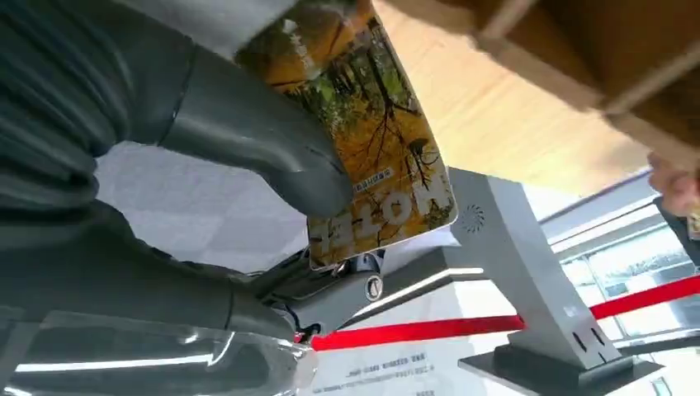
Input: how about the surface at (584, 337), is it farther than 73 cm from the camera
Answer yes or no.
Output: yes
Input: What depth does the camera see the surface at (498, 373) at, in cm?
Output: approx. 91.6 cm
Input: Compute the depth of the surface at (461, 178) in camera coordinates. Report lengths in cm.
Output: approx. 113.6 cm
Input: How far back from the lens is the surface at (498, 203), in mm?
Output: approx. 1033 mm
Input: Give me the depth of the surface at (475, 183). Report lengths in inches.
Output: approx. 42.7 in
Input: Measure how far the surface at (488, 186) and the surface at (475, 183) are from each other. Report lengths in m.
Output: approx. 0.045 m
